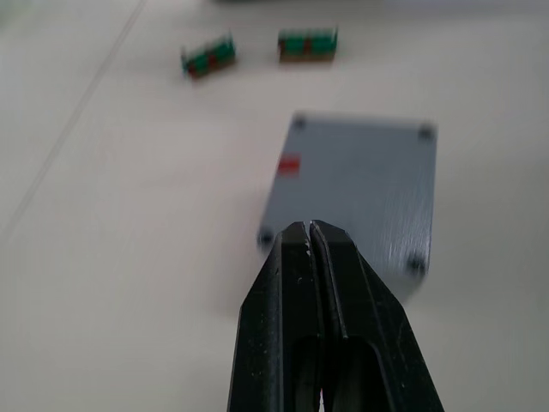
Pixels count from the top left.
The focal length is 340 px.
Estimate how far from the lens the surface at 313,265 is.
The camera is 7.1 cm from the surface at 313,265.

Estimate how far from the lens the surface at 220,45 is.
The camera is 28.5 cm from the surface at 220,45.

Estimate how far from the lens the surface at 328,196 is.
The camera is 14.7 cm from the surface at 328,196.

Estimate how far from the lens the surface at 413,357 is.
The camera is 5.6 cm from the surface at 413,357.

Estimate how far from the lens the surface at 11,233 is.
The camera is 24.8 cm from the surface at 11,233.

Estimate how far from the lens the surface at 239,45 is.
The camera is 30.6 cm from the surface at 239,45.

Check: the surface at 262,290 nearer than 3.1 cm to camera? Yes or no?
no

